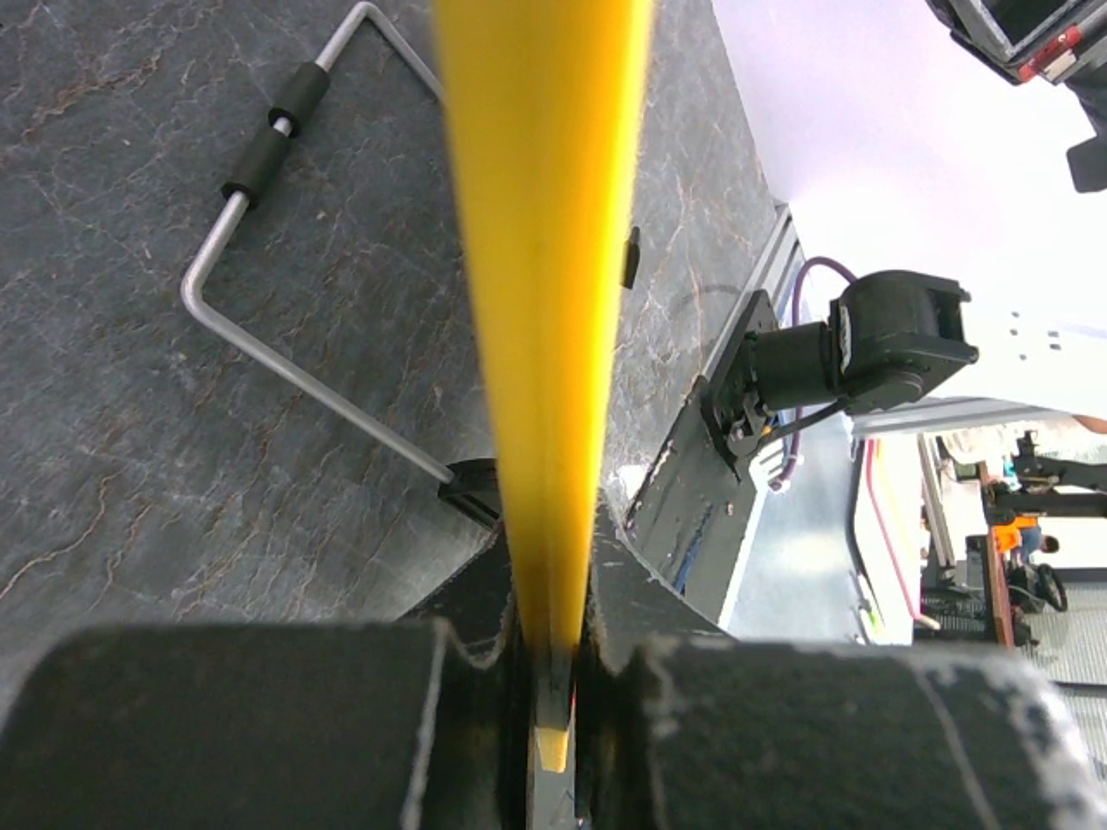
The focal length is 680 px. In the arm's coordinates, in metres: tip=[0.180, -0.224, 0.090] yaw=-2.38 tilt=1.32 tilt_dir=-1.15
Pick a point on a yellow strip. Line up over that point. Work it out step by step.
Yellow strip: pixel (543, 76)
Where the gripper would land: (308, 534)
Error right in the image ≈ -0.094 m (measured parallel to the ground, though from here the point appears right of the landing spot)
Error up in the image ≈ 0.006 m
Image right, in the arm's axes = (cos(yaw), sin(yaw)) = (cos(-2.38), sin(-2.38)) = (-0.724, -0.690)
Image up, in the arm's axes = (-sin(yaw), cos(yaw)) = (0.690, -0.724)
Move = error right · image right + error up · image up = -0.094 · (-0.724, -0.690) + 0.006 · (0.690, -0.724) = (0.072, 0.061) m
Target = tip + move = (0.180, -0.224) + (0.072, 0.061) = (0.252, -0.163) m
Distance to move = √(0.072² + 0.061²) = 0.094 m
Lined up before moving (within 0.02 m)? 0.094 ≥ 0.02, so no
